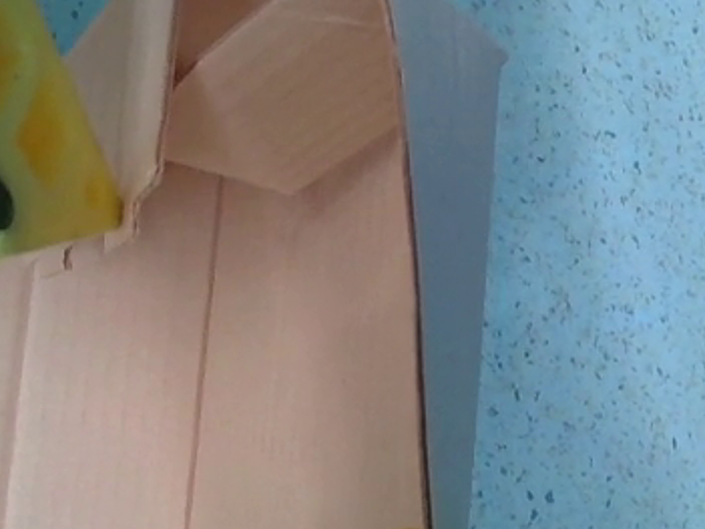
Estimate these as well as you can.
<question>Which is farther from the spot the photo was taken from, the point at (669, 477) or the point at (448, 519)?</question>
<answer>The point at (669, 477).</answer>
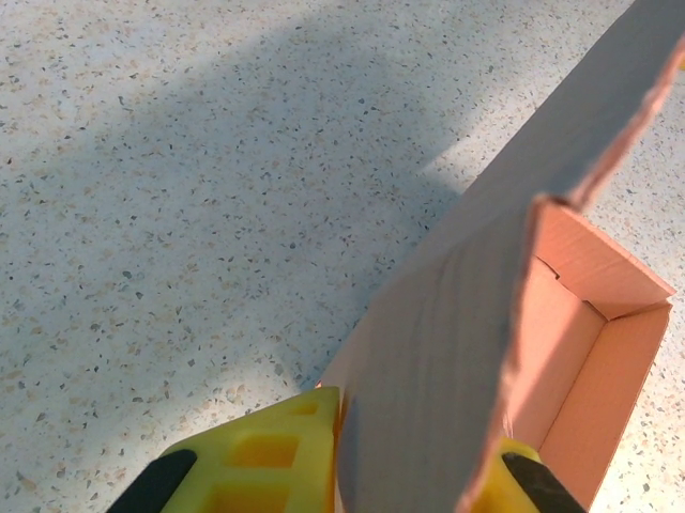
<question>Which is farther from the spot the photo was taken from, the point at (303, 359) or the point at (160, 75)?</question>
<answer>The point at (160, 75).</answer>
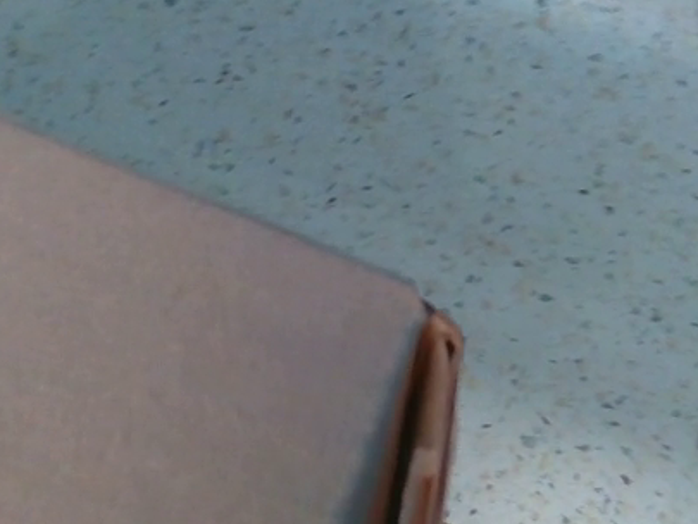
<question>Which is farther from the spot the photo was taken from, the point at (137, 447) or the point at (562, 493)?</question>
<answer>The point at (562, 493).</answer>
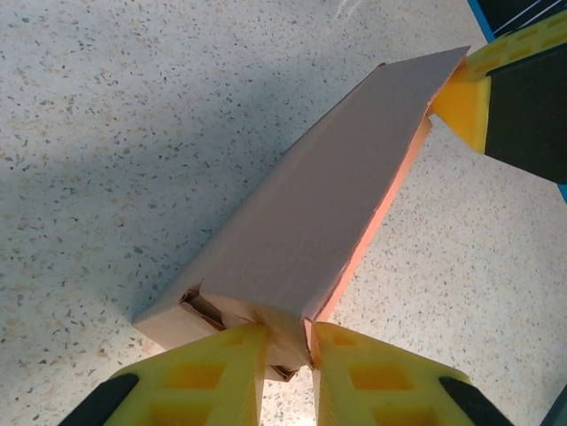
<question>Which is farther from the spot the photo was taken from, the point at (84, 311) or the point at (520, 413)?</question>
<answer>The point at (520, 413).</answer>
